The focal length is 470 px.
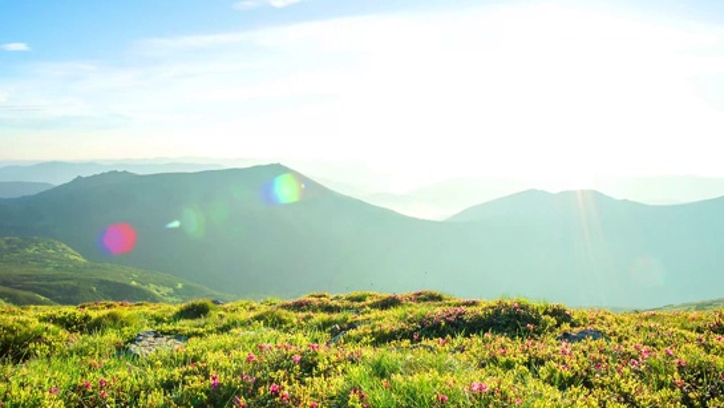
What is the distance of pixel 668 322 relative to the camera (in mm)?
13634

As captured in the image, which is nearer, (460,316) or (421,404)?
(421,404)

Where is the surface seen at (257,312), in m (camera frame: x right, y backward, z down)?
(-3.96, -17.75, 4.16)

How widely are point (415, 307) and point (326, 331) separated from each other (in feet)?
14.4

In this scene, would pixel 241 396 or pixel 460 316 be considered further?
pixel 460 316

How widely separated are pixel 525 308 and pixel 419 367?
704 centimetres

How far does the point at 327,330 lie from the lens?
1474 centimetres

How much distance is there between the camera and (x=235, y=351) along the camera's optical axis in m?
9.06

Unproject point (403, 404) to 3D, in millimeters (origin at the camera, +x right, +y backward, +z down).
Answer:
(511, -5796, 2496)

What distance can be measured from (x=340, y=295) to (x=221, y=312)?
9.08m

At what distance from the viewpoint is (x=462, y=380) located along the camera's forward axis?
21.3ft

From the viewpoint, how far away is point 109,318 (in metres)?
15.0

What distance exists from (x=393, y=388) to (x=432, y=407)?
733 millimetres

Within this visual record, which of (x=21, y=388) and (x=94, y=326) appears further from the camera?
(x=94, y=326)

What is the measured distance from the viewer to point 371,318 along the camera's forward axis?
15648mm

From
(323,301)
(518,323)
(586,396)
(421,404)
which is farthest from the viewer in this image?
(323,301)

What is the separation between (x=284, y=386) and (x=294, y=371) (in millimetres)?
916

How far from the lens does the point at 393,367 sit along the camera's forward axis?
750 cm

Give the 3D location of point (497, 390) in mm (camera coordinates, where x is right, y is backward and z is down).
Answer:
(1784, -6154, 2461)

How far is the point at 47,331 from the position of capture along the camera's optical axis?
472 inches

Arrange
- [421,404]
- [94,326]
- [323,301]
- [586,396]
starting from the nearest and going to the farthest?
1. [421,404]
2. [586,396]
3. [94,326]
4. [323,301]

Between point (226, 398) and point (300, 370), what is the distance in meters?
1.33

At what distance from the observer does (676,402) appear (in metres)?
6.54
